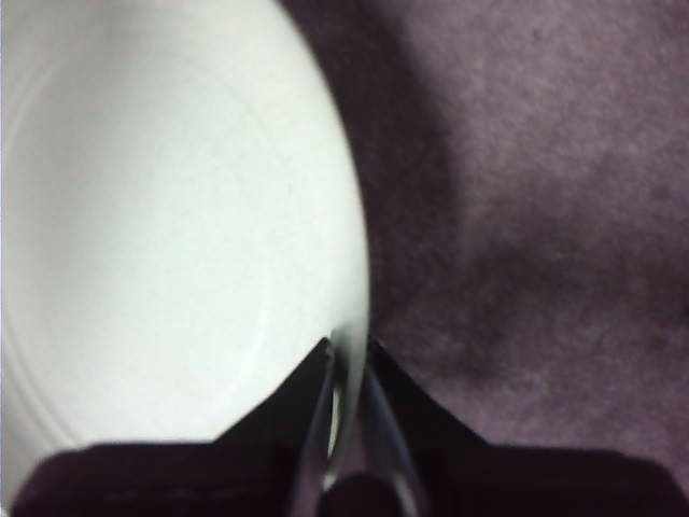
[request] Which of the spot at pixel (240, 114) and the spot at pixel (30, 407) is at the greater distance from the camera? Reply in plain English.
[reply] That would be the spot at pixel (30, 407).
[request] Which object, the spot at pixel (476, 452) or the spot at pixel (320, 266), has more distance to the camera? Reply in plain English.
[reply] The spot at pixel (320, 266) is further.
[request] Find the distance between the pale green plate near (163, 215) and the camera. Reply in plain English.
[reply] It's about 148 mm away.
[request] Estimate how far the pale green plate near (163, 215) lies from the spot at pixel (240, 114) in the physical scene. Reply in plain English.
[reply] About 40 mm, straight-line.
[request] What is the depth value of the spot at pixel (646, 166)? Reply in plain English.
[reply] The depth is 107 mm.
